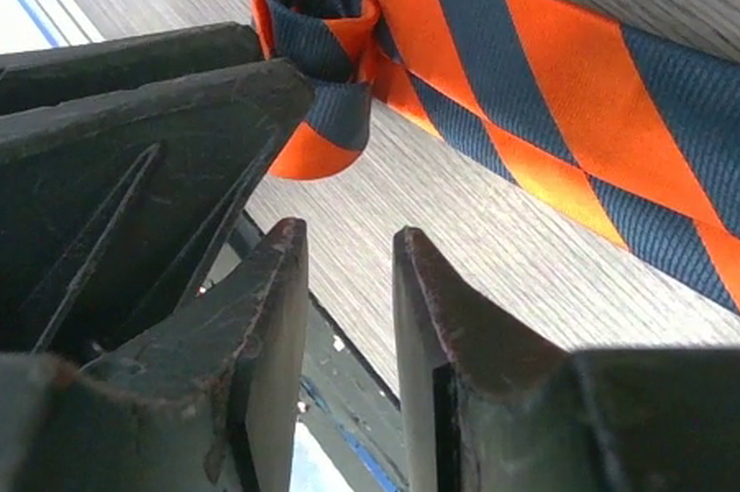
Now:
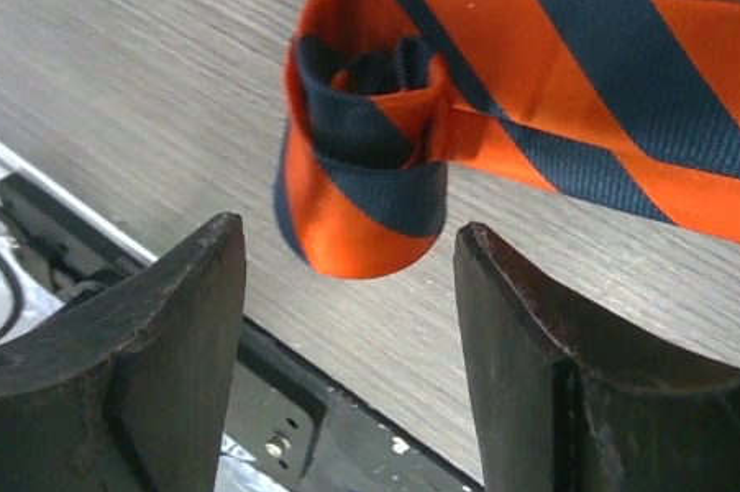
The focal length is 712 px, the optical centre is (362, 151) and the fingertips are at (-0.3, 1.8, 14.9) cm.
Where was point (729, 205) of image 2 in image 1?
[555, 181]
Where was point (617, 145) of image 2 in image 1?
[476, 110]
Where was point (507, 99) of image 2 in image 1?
[406, 50]
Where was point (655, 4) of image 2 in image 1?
out of view
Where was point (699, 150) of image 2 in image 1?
[529, 126]
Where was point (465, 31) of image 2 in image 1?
out of view
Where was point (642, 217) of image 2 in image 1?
[501, 177]
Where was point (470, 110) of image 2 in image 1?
[382, 54]
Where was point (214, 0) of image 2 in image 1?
out of view
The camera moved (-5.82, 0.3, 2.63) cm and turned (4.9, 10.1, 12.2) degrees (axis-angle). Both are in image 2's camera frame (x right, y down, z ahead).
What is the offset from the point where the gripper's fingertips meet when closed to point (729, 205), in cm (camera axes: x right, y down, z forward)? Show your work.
Same point in image 1: (555, 181)
Lens distortion: small
Without the rotation = (555, 181) rotated by (-4.9, -10.1, -12.2) degrees = (435, 213)
Parallax in x = 435 - 729 = -294 px
Pixels from centre = 435 - 362 = 73 px
Depth = (focal length * move right - pixels from centre * move ahead) / parallax = (712 * (-5.82) - 73 * 2.63) / (-294) = (-4143.84 - 191.99) / (-294) = -4335.83 / (-294) = 14.7 cm
Right of the camera = (x - centre x) * depth / focal length = (729 - 362) * 14.7 / 712 = 7.6 cm
Down from the camera = (y - centre y) * depth / focal length = (205 - 151) * 14.7 / 712 = 1.1 cm
From the fingertips = (right, down, depth) - fingertips = (7.6, 1.1, 14.7) - (-0.3, 1.8, 14.9) = (7.9, -0.7, -0.2) cm
If I closed now, would that point be between the fingertips? no
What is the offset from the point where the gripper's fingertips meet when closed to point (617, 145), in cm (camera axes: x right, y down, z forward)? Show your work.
Same point in image 1: (476, 110)
Lens distortion: small
Without the rotation = (476, 110) rotated by (-4.9, -10.1, -12.2) degrees = (346, 161)
Parallax in x = 346 - 617 = -271 px
Pixels from centre = 346 - 362 = -16 px
Depth = (focal length * move right - pixels from centre * move ahead) / parallax = (712 * (-5.82) - (-16) * 2.63) / (-271) = (-4143.84 - (-42.08)) / (-271) = -4101.76 / (-271) = 15.1 cm
Right of the camera = (x - centre x) * depth / focal length = (617 - 362) * 15.1 / 712 = 5.4 cm
Down from the camera = (y - centre y) * depth / focal length = (145 - 151) * 15.1 / 712 = -0.1 cm
From the fingertips = (right, down, depth) - fingertips = (5.4, -0.1, 15.1) - (-0.3, 1.8, 14.9) = (5.7, -1.9, 0.2) cm
If I closed now, would that point be between the fingertips? no
